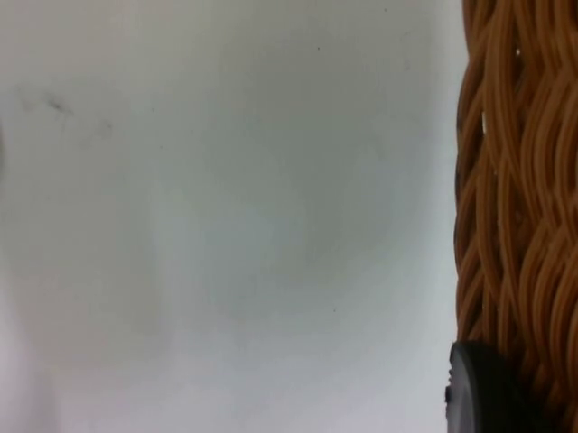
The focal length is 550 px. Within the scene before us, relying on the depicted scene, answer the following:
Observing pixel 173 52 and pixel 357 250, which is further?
pixel 357 250

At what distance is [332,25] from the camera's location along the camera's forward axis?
0.253 m

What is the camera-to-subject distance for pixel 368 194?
0.282m

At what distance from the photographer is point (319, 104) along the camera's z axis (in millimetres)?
257

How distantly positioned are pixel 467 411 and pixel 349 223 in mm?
189

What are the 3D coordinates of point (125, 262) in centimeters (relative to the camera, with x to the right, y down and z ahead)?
(-6.6, 1.5, 22.1)

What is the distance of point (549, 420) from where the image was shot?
99 millimetres

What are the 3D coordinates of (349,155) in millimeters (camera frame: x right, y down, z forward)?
(28, -35, 271)

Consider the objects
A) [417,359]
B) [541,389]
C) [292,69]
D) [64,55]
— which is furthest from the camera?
[417,359]

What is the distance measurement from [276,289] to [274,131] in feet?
0.243

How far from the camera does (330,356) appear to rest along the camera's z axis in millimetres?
288

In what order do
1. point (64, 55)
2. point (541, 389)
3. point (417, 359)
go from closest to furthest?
point (541, 389) → point (64, 55) → point (417, 359)

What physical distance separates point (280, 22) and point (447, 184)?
0.436ft

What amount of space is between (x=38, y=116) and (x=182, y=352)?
11.2 cm

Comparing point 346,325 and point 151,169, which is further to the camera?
point 346,325

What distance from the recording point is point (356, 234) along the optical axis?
0.283m

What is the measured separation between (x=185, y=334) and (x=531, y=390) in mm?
164

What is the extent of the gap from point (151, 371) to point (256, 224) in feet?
0.253

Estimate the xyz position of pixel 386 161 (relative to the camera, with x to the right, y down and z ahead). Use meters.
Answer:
(0.048, -0.033, 0.284)

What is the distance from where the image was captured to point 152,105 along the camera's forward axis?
21.6 centimetres

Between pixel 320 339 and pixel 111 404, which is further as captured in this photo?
pixel 320 339

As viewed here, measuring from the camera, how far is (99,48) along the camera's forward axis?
0.665ft

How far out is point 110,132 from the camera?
8.26 inches
